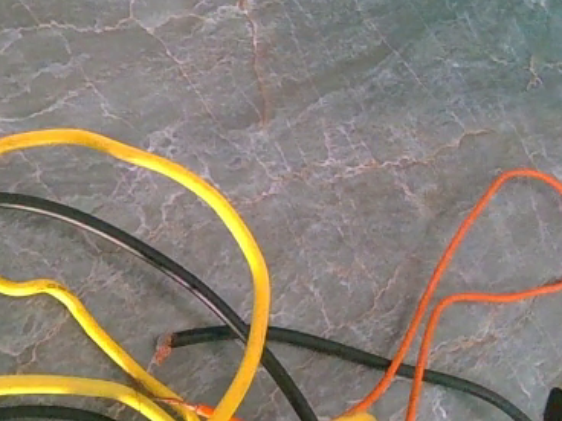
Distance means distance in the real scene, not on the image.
Give an estimate of the distance between point [521, 142] and point [109, 57].

13.5 cm

Looking at this photo, what's the depth of point [332, 401]?

15.1 cm

closest to cam between point [533, 188] and point [72, 130]?

point [72, 130]

